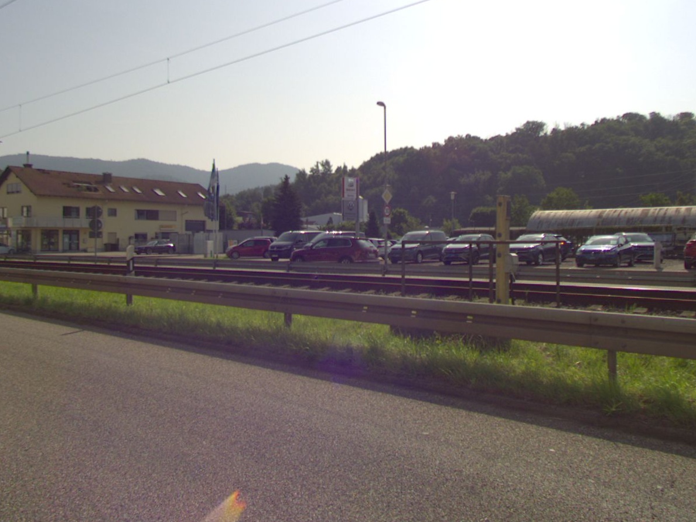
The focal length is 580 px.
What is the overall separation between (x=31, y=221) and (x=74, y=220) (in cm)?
488

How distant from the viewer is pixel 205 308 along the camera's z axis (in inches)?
391

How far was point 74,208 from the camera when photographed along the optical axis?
67338mm

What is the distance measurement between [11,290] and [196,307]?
25.2 ft

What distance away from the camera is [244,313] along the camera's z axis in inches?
389

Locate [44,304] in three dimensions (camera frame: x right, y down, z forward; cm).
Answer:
(-587, 83, 1119)

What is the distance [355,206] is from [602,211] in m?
47.8

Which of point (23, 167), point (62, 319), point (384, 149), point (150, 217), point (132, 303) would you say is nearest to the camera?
point (62, 319)

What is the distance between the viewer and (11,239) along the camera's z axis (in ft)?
219

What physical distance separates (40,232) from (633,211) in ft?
223

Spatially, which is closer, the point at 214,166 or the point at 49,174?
the point at 214,166

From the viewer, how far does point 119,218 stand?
72343 millimetres

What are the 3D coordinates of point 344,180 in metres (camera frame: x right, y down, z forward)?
(-0.21, -4.60, 33.94)

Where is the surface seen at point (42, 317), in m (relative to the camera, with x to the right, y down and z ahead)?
(-5.71, 1.02, 10.80)

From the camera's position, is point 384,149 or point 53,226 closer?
point 384,149

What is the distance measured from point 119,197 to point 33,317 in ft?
218

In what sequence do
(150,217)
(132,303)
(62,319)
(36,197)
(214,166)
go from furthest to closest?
(150,217) > (36,197) > (214,166) > (132,303) > (62,319)

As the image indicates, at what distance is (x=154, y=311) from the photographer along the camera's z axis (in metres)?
9.23

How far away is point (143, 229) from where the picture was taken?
75.3 meters

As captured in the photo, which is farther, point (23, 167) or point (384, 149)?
point (23, 167)

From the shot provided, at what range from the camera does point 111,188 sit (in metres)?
74.4

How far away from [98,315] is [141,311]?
0.84m

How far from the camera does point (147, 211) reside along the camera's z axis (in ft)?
249
